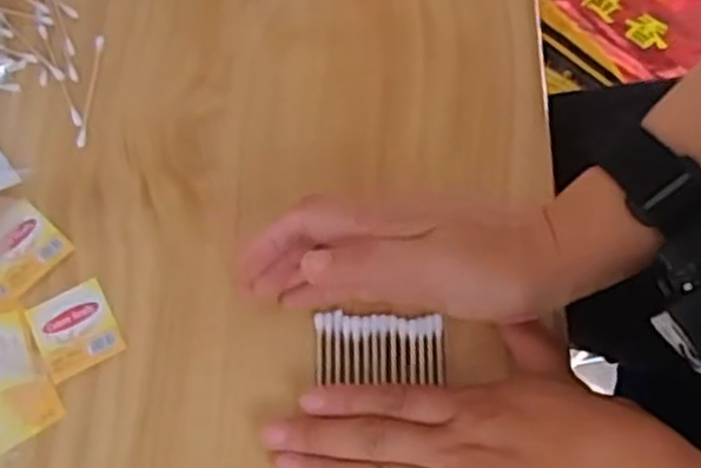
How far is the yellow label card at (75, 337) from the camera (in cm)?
39.1
